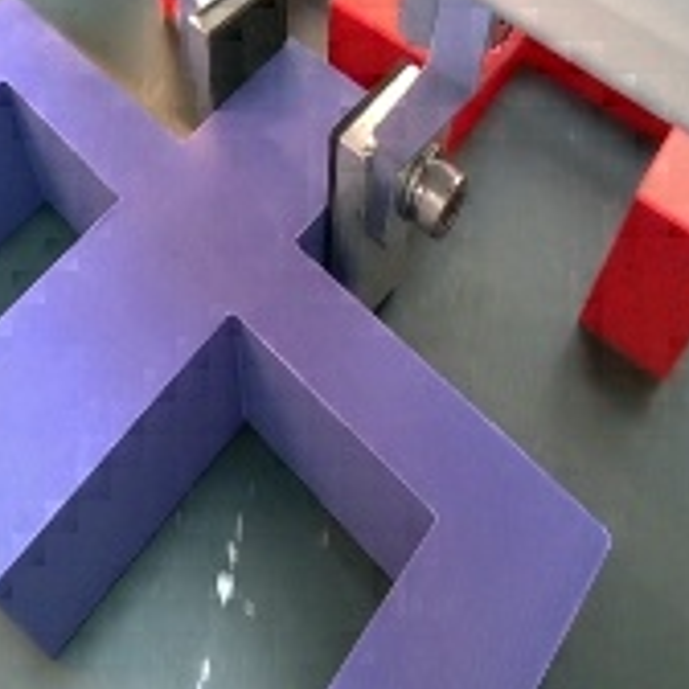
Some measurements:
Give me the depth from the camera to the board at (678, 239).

about 12.7 centimeters

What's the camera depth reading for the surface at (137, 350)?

about 11.7 centimeters

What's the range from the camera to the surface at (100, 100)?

about 14.7 centimeters

